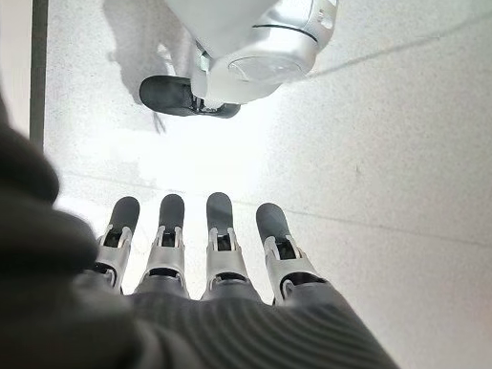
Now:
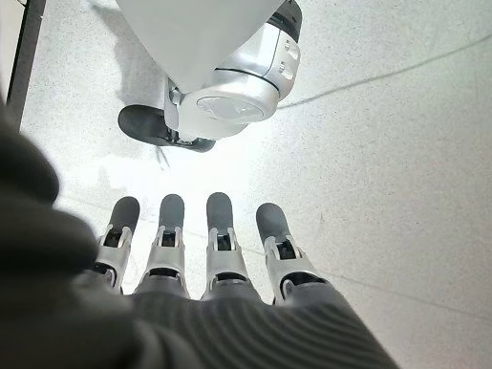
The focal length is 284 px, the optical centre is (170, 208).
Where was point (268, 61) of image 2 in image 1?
[307, 11]
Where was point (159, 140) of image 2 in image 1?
[182, 110]
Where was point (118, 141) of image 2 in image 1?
[142, 117]
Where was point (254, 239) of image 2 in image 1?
[288, 199]
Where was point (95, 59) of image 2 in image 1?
[107, 33]
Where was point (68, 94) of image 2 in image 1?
[85, 74]
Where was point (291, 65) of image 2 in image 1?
[330, 12]
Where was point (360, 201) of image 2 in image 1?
[398, 147]
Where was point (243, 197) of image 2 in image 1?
[272, 158]
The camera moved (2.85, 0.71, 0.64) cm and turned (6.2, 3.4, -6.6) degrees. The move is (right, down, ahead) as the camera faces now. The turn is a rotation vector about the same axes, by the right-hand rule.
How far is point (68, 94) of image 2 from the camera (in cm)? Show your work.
Match in image 1: (85, 74)
Lens distortion: small
With the camera's turn undone = (85, 74) rotated by (-6.2, -3.4, 6.6) degrees = (85, 98)
Parallax in x = 85 - 68 = 17 px
Pixels from centre = 85 - 170 = -85 px
Depth = (focal length * move right - pixels from centre * move ahead) / parallax = (284 * 2.85 - (-85) * 0.64) / 17 = (809.4 - (-54.4)) / 17 = 863.8 / 17 = 50.8 cm
